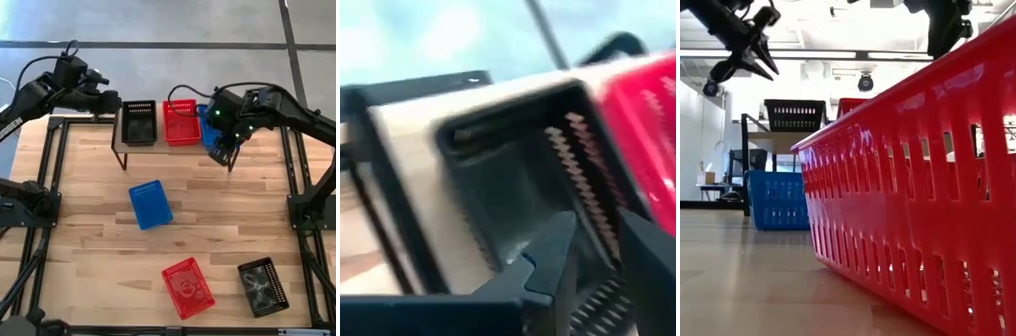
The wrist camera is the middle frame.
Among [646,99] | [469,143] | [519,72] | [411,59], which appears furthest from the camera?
[519,72]

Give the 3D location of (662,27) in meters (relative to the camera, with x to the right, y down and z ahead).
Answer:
(1.014, -0.937, 2.062)

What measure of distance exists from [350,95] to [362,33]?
120.1 centimetres

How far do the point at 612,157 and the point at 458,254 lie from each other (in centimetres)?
12.2

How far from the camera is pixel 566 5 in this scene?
68.04 inches

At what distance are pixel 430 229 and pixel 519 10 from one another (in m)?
1.575

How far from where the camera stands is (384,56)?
125.4 cm

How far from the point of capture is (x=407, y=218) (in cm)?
18.7

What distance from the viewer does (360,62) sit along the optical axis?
1.215 meters

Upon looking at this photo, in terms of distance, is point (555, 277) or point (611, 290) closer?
point (555, 277)

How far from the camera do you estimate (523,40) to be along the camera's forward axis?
5.053 feet

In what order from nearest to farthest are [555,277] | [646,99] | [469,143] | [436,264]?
[555,277] < [436,264] < [469,143] < [646,99]

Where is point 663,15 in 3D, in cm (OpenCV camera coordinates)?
(106.1, -105.3, 212.6)

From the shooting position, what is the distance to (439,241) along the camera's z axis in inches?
8.66

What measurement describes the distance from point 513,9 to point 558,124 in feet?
4.888

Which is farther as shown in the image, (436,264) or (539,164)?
(539,164)

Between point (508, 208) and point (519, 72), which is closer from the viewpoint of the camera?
point (508, 208)

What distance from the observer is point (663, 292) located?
64 mm

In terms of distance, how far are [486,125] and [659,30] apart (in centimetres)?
226.5

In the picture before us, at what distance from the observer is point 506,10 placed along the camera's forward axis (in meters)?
1.547

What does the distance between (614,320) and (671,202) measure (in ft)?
0.316

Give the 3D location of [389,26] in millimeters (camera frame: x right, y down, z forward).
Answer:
(-414, -509, 1296)

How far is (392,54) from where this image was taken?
4.162 feet
